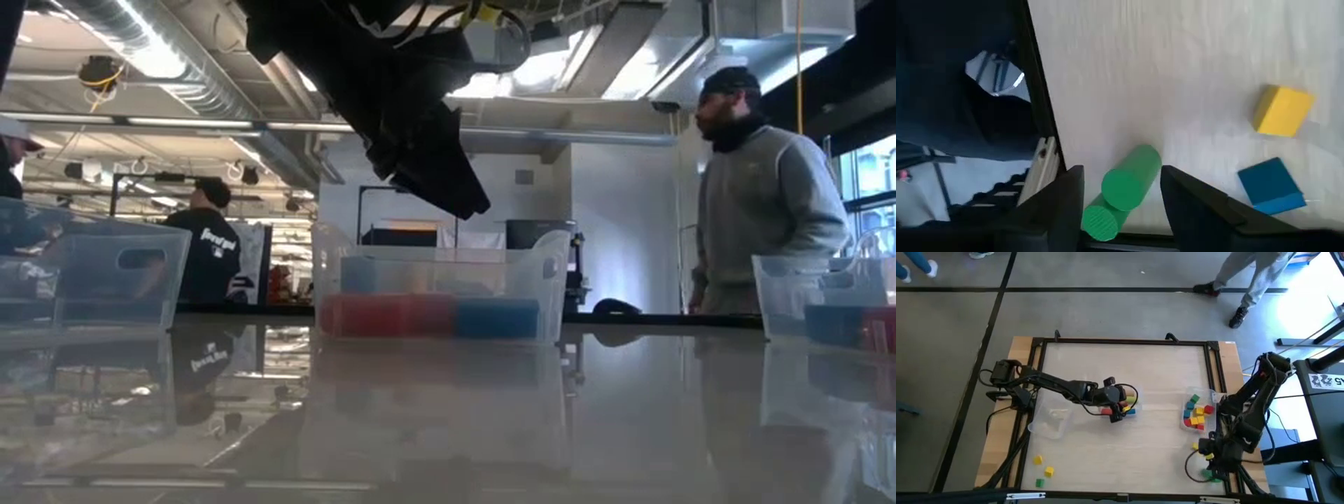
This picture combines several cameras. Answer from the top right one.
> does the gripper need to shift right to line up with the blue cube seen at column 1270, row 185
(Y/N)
Y.
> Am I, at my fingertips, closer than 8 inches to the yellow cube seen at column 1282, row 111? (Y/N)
Y.
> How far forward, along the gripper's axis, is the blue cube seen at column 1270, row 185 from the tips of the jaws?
The blue cube seen at column 1270, row 185 is 0.056 meters ahead.
